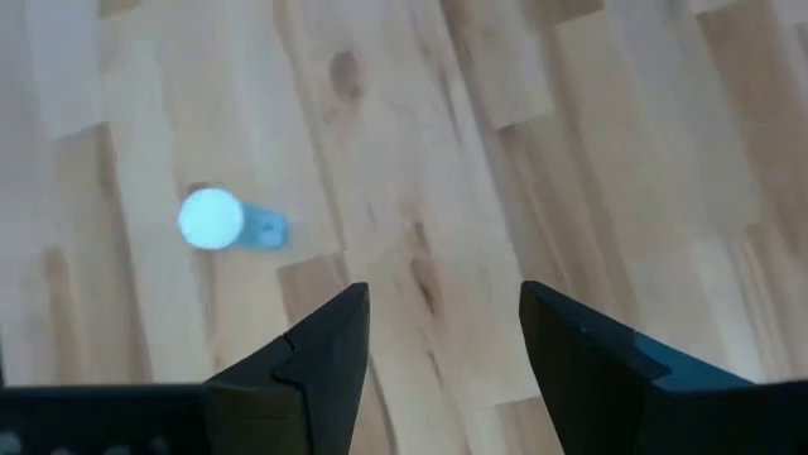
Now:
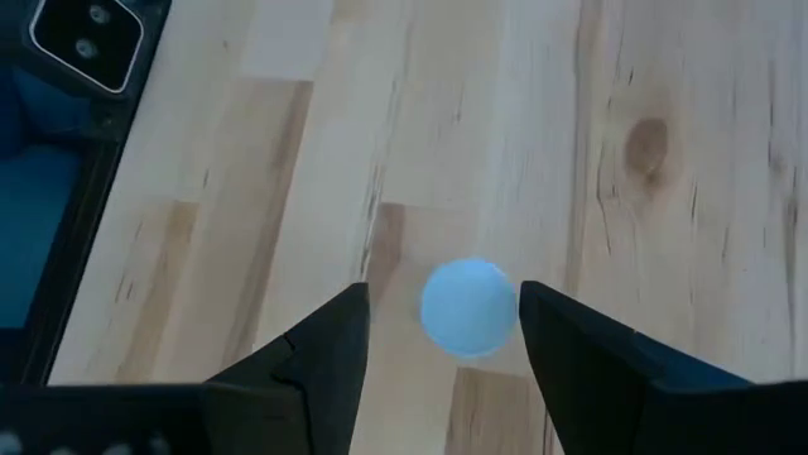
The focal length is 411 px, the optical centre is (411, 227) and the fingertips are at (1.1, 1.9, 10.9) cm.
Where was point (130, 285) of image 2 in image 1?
[36, 323]
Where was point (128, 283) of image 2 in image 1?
[33, 323]
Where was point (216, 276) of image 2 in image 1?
[96, 287]
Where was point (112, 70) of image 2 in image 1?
out of view
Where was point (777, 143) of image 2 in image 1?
[421, 35]
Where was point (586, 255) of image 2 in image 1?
[331, 166]
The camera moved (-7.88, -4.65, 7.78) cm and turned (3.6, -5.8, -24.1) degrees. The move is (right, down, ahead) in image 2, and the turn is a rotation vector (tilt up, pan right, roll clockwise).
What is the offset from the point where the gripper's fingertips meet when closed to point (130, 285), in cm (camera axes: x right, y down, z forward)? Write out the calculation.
Same point in image 1: (36, 323)
Lens distortion: small
Corrected for the turn = (36, 323) rotated by (-3.6, 5.8, 24.1) degrees = (93, 199)
Disparity in y = 199 - 285 = -86 px
Pixels from centre = 199 - 227 = -28 px
Depth = (focal length × move down - pixels from centre × move ahead) / disparity = (411 × (-4.65) - (-28) × 7.78) / (-86) = (-1911.15 - (-217.84)) / (-86) = -1693.31 / (-86) = 19.7 cm
Right of the camera ≈ -13.7 cm
Down from the camera ≈ 2.8 cm
Offset = (right, down, depth) - fingertips = (-13.7, 2.8, 19.7) - (1.1, 1.9, 10.9) = (-14.8, 0.9, 8.8) cm
Would closing now pinch that exact spot? no
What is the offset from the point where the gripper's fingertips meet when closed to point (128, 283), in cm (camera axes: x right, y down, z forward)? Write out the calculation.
Same point in image 1: (33, 323)
Lens distortion: small
Corrected for the turn = (33, 323) rotated by (-3.6, 5.8, 24.1) degrees = (91, 198)
Disparity in y = 198 - 283 = -85 px
Pixels from centre = 198 - 227 = -29 px
Depth = (focal length × move down - pixels from centre × move ahead) / disparity = (411 × (-4.65) - (-29) × 7.78) / (-85) = (-1911.15 - (-225.62)) / (-85) = -1685.53 / (-85) = 19.8 cm
Right of the camera ≈ -13.9 cm
Down from the camera ≈ 2.7 cm
Offset = (right, down, depth) - fingertips = (-13.9, 2.7, 19.8) - (1.1, 1.9, 10.9) = (-15.0, 0.8, 8.9) cm
Would closing now pinch that exact spot? no
